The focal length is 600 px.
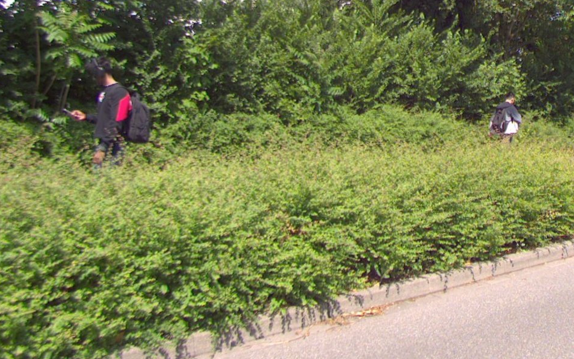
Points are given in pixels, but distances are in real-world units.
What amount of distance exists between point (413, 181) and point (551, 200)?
65.0 inches

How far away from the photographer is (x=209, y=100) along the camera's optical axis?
1178cm

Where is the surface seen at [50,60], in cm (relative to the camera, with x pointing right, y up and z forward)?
(-355, 178, 986)

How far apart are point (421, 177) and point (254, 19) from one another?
26.6ft

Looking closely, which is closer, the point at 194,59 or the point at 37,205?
the point at 37,205

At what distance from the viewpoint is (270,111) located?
1223 cm

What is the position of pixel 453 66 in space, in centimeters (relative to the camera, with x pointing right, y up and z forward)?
(422, 273, 1468)

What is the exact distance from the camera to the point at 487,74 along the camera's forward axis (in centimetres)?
1570

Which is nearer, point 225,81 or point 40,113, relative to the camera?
point 40,113

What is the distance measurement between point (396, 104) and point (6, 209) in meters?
11.8

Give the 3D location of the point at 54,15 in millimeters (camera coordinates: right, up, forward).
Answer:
(-3319, 2314, 9291)

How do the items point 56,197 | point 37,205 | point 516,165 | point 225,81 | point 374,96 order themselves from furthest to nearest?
point 374,96 > point 225,81 > point 516,165 > point 56,197 > point 37,205

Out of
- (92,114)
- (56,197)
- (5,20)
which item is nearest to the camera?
(56,197)

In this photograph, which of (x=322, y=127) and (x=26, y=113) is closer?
(x=26, y=113)

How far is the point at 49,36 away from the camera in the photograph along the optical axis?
868 centimetres

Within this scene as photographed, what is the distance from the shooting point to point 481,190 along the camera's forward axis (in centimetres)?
571

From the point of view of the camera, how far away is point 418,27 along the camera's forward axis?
1489 cm

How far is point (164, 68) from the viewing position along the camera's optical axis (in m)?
10.9

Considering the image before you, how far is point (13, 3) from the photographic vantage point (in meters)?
10.6

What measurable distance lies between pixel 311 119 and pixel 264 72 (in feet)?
5.22

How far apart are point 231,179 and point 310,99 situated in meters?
7.58

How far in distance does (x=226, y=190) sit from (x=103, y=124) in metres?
1.87

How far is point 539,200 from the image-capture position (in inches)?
232
